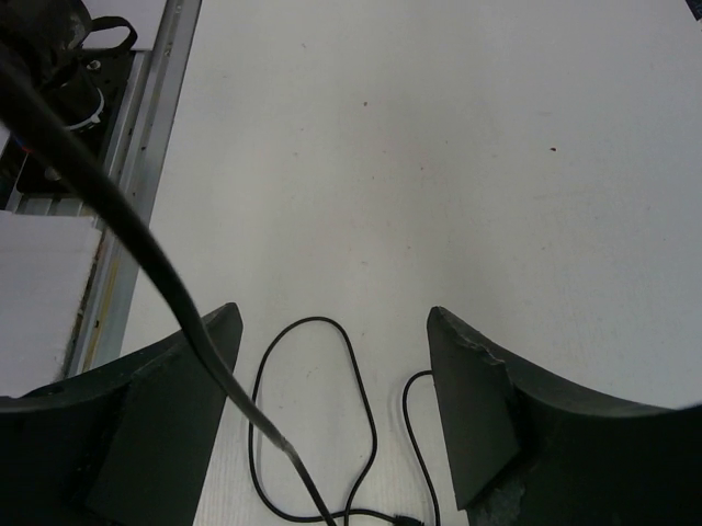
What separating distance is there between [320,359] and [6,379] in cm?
24.8

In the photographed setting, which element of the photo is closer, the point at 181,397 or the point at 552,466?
the point at 552,466

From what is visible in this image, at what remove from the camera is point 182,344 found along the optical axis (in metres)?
0.106

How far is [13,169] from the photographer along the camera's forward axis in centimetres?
42.8

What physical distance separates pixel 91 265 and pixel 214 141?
0.172 metres

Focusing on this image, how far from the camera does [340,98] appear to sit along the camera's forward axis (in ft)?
1.587

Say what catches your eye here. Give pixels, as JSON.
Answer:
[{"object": "cord", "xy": [132, 240]}]

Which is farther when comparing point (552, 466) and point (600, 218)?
point (600, 218)

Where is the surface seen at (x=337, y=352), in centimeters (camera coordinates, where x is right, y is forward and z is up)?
(-1.2, 35.8, -6.9)

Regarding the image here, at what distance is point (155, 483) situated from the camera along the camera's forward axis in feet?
0.282

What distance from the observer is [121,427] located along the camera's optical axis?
73 millimetres

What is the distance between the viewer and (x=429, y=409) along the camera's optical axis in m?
0.341

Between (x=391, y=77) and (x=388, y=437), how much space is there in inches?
15.56

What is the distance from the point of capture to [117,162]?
1.455 feet

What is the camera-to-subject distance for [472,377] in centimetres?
9.8

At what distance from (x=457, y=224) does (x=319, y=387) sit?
0.666ft

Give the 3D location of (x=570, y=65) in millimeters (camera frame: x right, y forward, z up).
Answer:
(271, 525, 253)

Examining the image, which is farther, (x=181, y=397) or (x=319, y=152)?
(x=319, y=152)
